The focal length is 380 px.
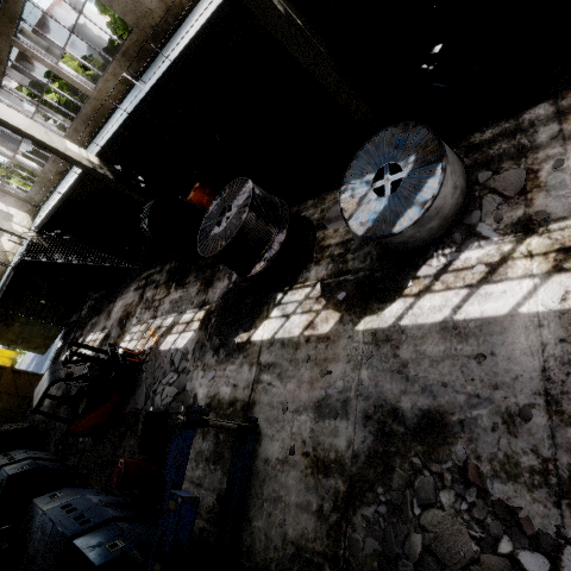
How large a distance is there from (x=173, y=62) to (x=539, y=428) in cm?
1027

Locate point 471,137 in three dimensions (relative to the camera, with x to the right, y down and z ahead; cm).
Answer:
(339, -270, 663)

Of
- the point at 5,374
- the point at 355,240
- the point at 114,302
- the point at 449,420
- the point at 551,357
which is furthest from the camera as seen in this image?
the point at 5,374

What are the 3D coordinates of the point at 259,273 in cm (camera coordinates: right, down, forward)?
(-59, -31, 904)

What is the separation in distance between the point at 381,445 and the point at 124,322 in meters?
13.5

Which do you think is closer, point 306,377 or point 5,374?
point 306,377

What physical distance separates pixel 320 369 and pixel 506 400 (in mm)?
3266

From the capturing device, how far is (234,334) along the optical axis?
9.84 m

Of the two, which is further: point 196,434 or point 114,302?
point 114,302

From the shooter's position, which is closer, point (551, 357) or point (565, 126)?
point (551, 357)

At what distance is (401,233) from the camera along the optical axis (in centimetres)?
602

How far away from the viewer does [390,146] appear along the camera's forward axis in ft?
21.0

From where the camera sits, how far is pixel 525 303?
4964 millimetres

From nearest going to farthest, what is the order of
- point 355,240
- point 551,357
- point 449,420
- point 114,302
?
point 551,357 → point 449,420 → point 355,240 → point 114,302

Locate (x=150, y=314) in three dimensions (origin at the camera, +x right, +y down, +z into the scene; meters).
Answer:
(-5.06, 1.06, 14.70)

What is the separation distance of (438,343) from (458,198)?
2337 millimetres

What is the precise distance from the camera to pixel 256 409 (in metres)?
8.16

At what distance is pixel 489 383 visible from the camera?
4.95m

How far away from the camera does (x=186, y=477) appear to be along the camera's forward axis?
29.7 ft

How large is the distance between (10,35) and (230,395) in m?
13.6

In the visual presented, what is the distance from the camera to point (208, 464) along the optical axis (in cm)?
863

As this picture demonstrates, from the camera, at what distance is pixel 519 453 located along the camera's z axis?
4.45 meters

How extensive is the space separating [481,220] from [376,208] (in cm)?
166
